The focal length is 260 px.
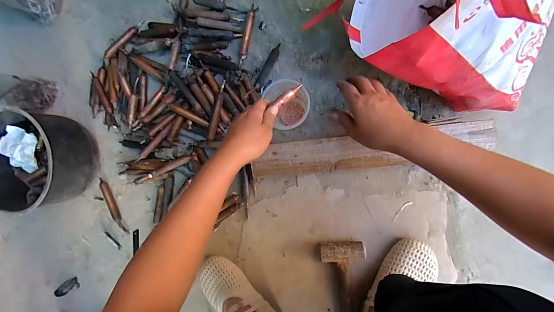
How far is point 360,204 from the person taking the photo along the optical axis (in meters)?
0.559

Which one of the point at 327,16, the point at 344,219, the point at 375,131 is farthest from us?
the point at 344,219

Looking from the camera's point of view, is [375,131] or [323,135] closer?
[375,131]

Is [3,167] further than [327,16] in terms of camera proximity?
Yes

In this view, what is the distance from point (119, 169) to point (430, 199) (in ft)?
2.427

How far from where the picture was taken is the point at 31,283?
71.5 centimetres

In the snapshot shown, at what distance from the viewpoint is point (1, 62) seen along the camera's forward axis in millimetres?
710

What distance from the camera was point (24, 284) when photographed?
0.717 m

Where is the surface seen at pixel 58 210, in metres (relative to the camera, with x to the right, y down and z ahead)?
(-0.594, 0.148, 0.697)

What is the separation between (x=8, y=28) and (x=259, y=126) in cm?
82.9

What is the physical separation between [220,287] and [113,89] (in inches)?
21.07

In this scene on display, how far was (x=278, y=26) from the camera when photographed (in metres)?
0.583

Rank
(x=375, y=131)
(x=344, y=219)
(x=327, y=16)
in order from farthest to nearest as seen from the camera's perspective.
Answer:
(x=344, y=219) → (x=327, y=16) → (x=375, y=131)

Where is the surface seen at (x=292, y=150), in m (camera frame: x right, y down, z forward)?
(0.032, -0.012, 0.533)

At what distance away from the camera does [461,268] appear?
0.561 m

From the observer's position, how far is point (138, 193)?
65.2 cm

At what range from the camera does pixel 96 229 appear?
0.672 m

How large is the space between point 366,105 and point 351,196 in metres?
0.260

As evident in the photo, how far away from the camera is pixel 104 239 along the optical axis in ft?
2.202

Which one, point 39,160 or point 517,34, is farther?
point 39,160

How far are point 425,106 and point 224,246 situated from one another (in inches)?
22.06

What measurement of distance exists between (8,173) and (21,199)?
0.070 m

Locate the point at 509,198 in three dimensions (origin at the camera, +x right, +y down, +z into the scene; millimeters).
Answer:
(243, 45, 268)
